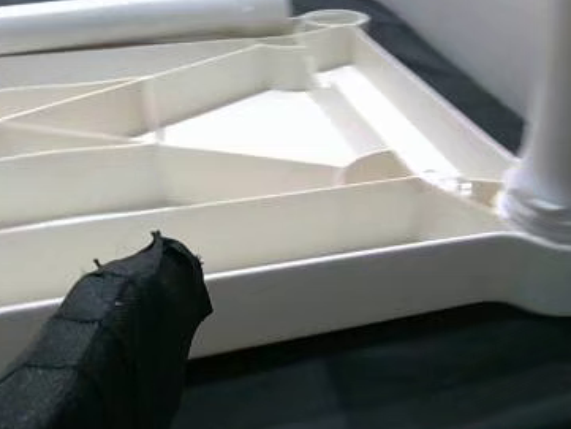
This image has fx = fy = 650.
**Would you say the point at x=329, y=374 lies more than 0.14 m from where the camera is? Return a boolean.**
True

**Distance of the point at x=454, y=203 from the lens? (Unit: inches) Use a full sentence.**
From where the picture was taken, the point at x=454, y=203 is about 10.7 in away.

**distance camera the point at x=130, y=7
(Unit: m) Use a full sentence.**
Relative to the camera, the point at x=130, y=7 sits at a depth of 0.462 m.

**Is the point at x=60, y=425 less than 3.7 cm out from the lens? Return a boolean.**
False

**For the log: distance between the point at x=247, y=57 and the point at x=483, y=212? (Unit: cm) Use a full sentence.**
As the crow flies, the point at x=247, y=57 to the point at x=483, y=212 is 23.6 cm.

